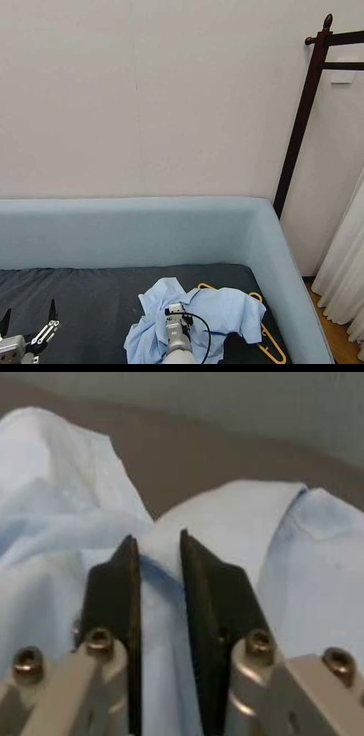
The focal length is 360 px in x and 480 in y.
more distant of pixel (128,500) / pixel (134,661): pixel (128,500)
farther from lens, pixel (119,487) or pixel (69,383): pixel (69,383)
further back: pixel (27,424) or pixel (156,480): pixel (156,480)
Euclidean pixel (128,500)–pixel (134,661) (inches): 8.2
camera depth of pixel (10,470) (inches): 10.2
